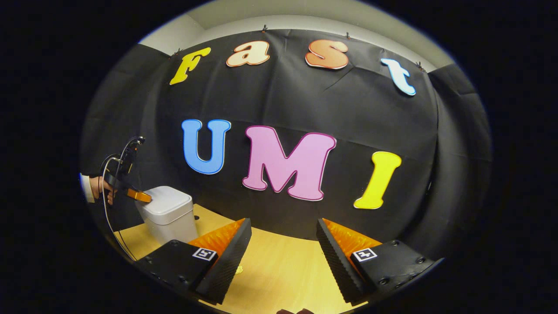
<question>closest to cam between the point at (x=319, y=140) and the white bin at (x=168, y=213)? Reply in plain English.</question>
<answer>the white bin at (x=168, y=213)</answer>
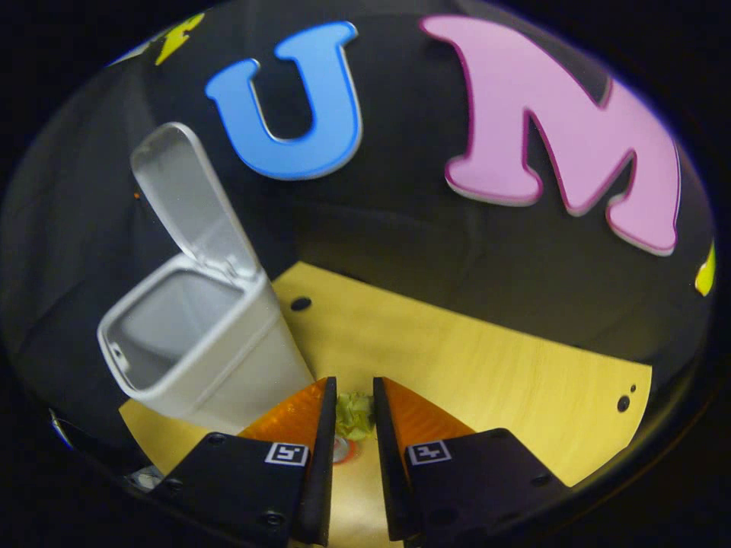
<question>closest to cam between the tabletop at (x=500, y=365) and the point at (x=314, y=326)? Reply in plain English.</question>
<answer>the tabletop at (x=500, y=365)</answer>
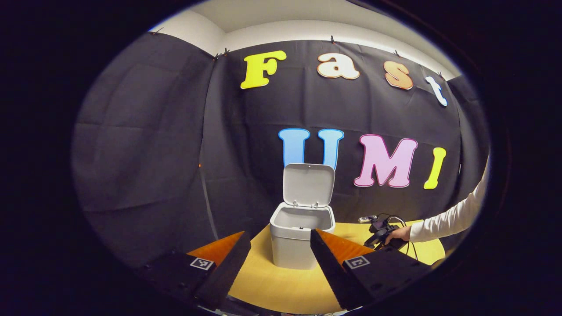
<question>closest to cam between the point at (x=293, y=213) and the grey desktop bin at (x=295, y=239)? Reply in plain English.</question>
<answer>the grey desktop bin at (x=295, y=239)</answer>
